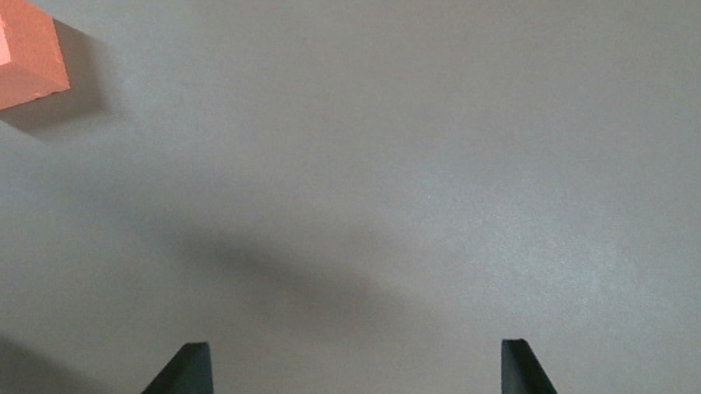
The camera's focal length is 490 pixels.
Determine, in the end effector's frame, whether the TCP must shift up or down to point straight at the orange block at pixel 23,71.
up
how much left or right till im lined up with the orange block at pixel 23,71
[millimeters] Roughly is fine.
229 left
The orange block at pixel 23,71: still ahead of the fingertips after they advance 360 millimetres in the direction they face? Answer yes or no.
no
